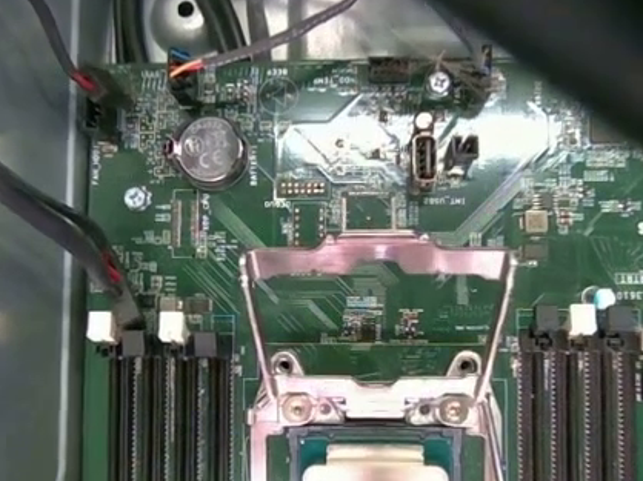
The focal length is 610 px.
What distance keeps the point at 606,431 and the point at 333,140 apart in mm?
121

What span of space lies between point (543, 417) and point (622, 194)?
0.07m

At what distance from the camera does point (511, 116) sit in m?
0.19

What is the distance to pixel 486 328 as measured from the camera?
0.596 ft

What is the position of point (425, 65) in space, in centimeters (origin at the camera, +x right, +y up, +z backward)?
(3.3, 5.5, -19.4)

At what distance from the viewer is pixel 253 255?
5.41 inches

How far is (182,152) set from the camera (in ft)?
0.63

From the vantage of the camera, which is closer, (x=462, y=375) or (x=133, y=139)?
(x=462, y=375)

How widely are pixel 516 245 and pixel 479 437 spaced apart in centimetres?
6.0

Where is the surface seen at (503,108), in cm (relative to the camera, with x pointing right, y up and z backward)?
(5.7, 4.1, -19.2)

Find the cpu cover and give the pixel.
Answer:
[374, 260]

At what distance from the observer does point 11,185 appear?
0.13 m

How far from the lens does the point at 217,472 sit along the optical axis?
0.591ft

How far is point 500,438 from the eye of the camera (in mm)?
175

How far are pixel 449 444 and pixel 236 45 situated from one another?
14.8cm

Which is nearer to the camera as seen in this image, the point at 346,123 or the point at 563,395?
the point at 563,395

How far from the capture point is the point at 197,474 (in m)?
0.18
